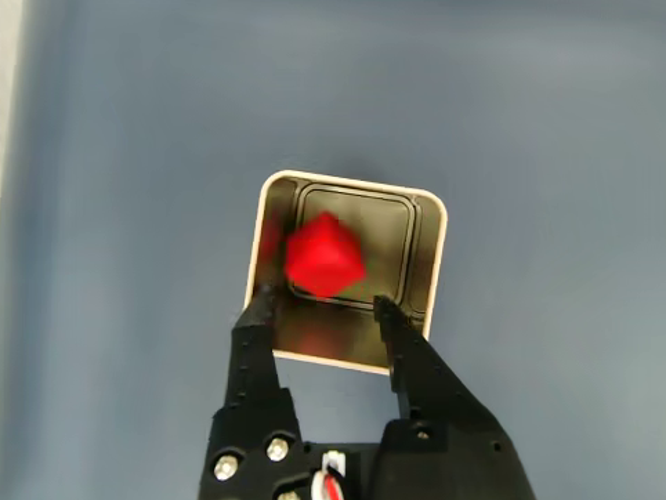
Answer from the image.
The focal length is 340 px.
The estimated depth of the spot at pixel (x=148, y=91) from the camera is 0.206 m.
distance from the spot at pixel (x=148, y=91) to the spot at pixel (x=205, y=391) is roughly 0.189 m
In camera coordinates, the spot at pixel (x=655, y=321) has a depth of 0.190 m.
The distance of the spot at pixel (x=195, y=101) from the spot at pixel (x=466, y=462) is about 0.218 m.
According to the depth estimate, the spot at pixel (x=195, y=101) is 0.204 m from the camera.
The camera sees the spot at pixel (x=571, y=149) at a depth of 0.181 m.
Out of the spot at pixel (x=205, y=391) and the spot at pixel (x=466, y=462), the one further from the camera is the spot at pixel (x=205, y=391).
